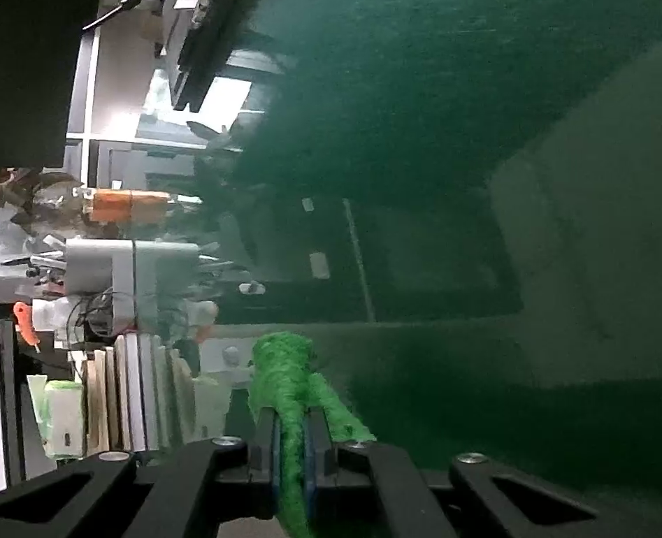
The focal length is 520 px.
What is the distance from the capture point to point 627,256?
4.02 inches

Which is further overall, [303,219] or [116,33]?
[116,33]

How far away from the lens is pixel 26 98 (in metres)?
0.43

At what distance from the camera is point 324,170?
220 mm

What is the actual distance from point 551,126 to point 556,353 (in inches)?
2.23

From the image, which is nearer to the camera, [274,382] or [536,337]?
[536,337]

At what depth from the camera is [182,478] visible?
79mm

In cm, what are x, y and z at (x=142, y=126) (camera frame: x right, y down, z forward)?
(-24.6, -19.2, 63.7)

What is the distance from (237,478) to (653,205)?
4.05 inches

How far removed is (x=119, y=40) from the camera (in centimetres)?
189.6

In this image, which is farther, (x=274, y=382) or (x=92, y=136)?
(x=92, y=136)

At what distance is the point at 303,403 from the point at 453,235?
0.216 feet

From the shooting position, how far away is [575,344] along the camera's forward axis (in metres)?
0.11

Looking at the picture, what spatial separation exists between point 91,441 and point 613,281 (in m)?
0.66

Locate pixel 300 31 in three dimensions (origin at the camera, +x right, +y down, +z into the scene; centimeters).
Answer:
(-1.4, -12.1, 24.4)

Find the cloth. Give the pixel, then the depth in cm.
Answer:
(291, 383), 14.4 cm

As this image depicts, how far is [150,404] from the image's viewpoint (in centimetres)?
55.9

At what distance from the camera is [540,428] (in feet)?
0.40
